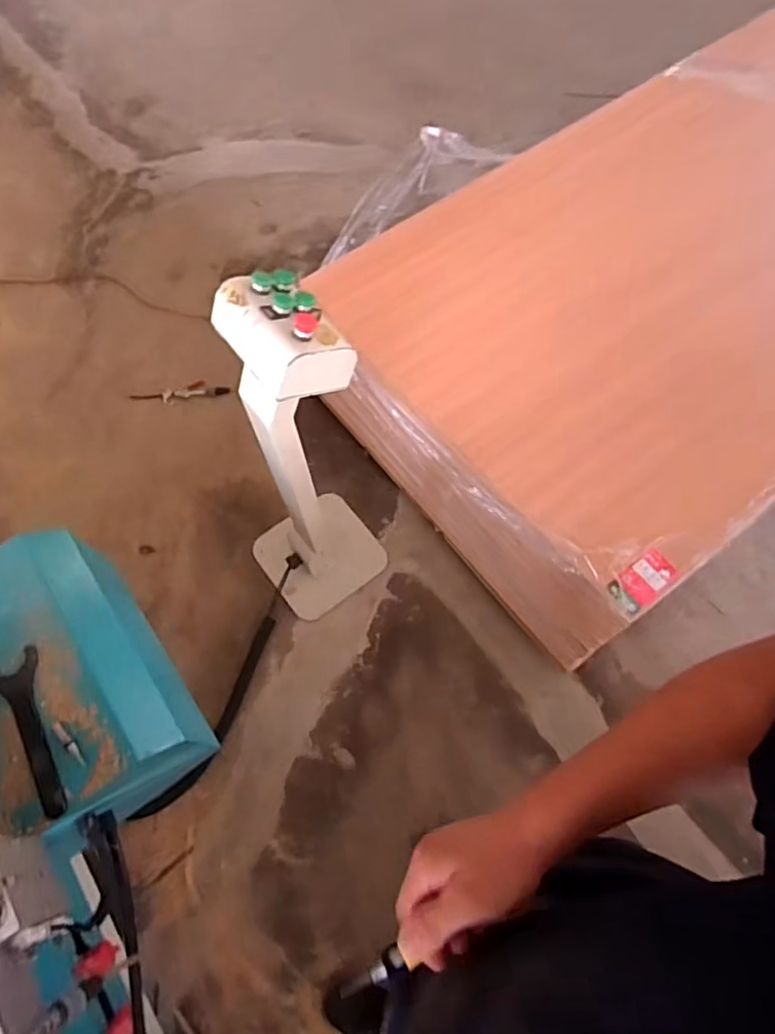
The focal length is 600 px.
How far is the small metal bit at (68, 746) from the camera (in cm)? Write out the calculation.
Opposite edges: (54, 721), (84, 766)
Actual size ≈ 7.1 cm
Size in pixels = √((84 − 54)² + (766 − 721)²) = 54 px
Distance from the camera = focal length × actual size ÷ size in pixels = 600 × 7.1 ÷ 54 = 78.9 cm
